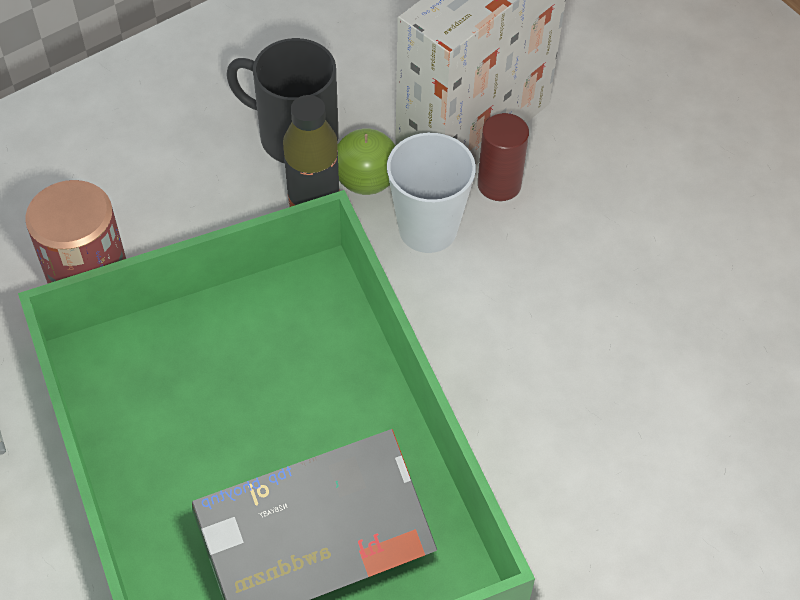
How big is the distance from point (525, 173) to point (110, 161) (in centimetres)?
41.0

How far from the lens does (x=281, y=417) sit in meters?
1.176

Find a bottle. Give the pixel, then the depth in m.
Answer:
[310, 152], 1.197 m

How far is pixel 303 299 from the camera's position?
124.3cm

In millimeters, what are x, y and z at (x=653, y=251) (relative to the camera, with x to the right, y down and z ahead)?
(241, -46, 1282)

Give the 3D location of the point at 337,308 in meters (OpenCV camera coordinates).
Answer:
(-0.057, 0.008, 1.238)

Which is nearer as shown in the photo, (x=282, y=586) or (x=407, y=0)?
(x=282, y=586)

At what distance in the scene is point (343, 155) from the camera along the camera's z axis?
1275mm

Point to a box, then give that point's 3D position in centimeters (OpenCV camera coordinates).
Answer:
(315, 524), at (-6.5, 17.3, 103.7)

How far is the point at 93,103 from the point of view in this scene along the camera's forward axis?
1.373 m

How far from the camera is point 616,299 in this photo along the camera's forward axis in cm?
125.1

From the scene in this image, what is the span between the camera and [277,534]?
103.1 cm

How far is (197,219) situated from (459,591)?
445 mm

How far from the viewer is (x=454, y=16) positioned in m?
1.172

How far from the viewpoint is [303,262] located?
4.152 ft

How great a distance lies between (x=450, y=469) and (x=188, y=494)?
0.727ft

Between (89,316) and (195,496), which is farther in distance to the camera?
(89,316)

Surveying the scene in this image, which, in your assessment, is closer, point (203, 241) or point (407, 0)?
point (203, 241)

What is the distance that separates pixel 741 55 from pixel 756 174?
0.159 metres
